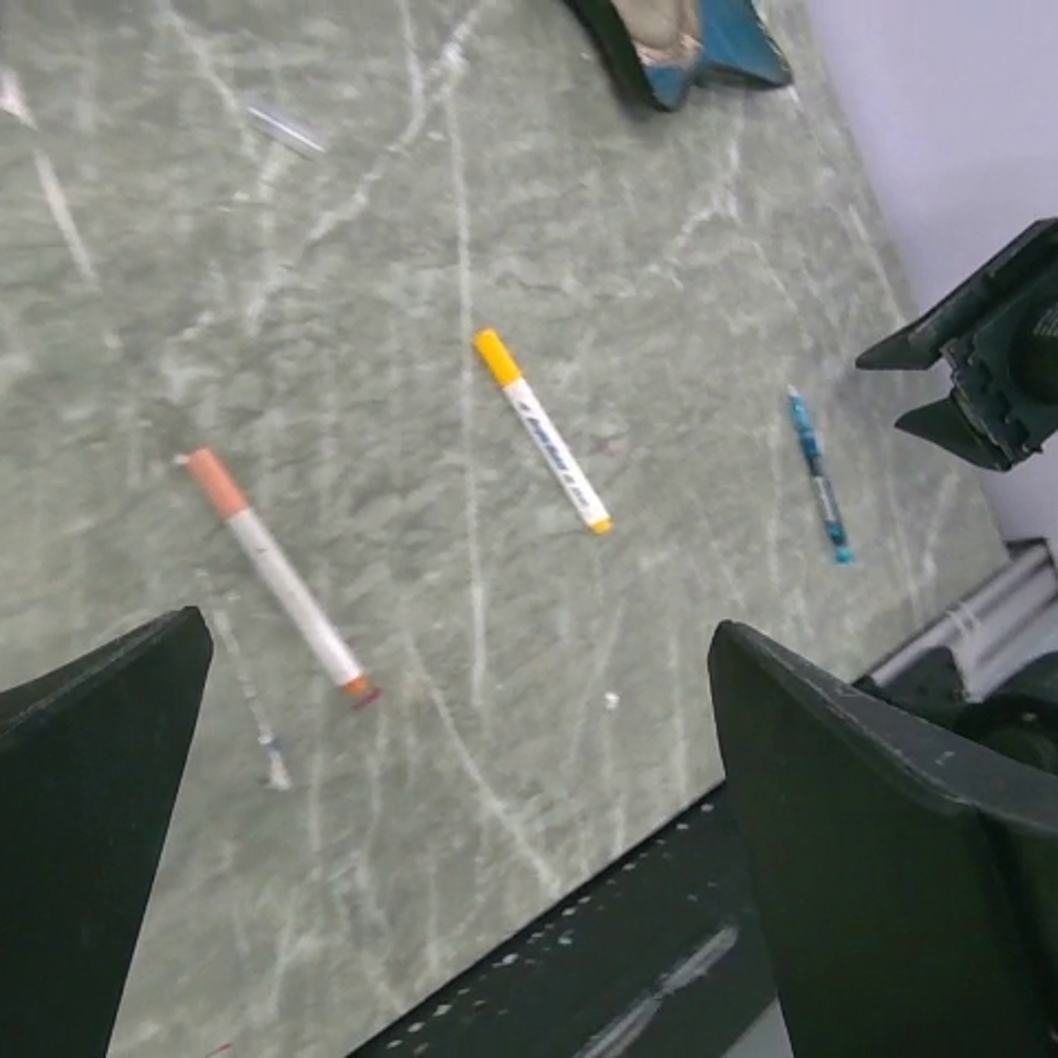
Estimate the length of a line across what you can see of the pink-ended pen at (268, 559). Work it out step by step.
Physical size ≈ 13.1 cm
Opposite edges: (196, 453), (367, 704)
Size in the image = √((367 − 196)² + (704 − 453)²) = 304 px
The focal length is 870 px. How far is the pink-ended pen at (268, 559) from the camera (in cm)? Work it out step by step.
Depth = focal length × physical size / size in the image = 870 × 13.1 / 304 = 37.5 cm
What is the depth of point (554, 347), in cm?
47.6
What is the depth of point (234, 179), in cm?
39.5
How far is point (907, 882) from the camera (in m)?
0.078
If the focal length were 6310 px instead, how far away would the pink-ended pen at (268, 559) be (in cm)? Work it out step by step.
Depth = focal length × physical size / size in the image = 6310 × 13.1 / 304 = 271.9 cm
